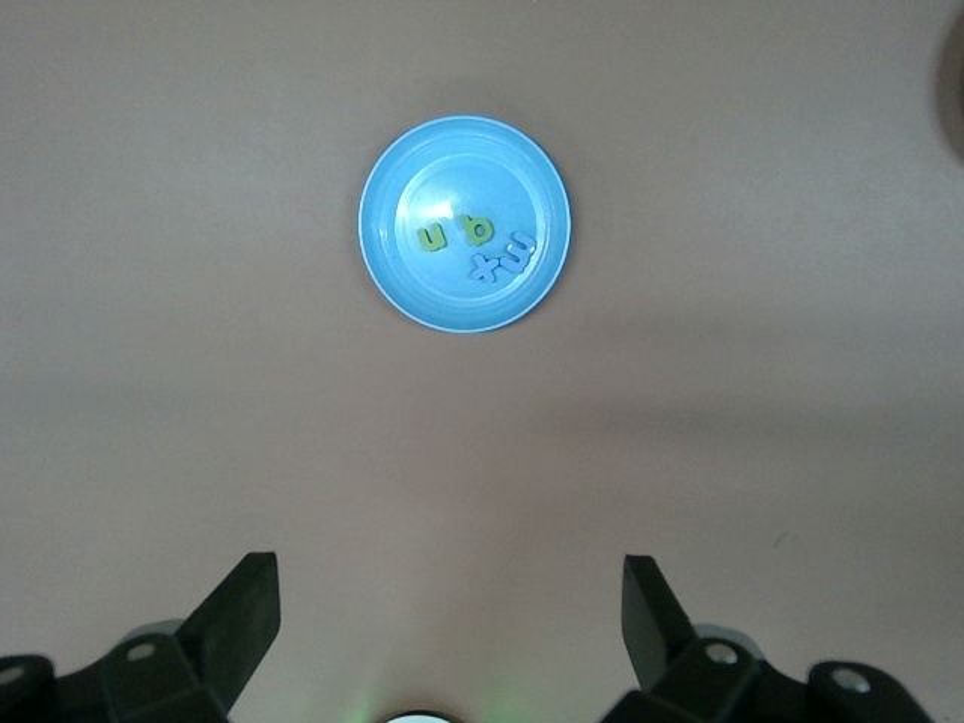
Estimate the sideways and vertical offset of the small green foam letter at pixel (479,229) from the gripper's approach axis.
The gripper should go 3mm right and 160mm up.

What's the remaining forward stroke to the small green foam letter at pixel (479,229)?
Looks like 415mm.

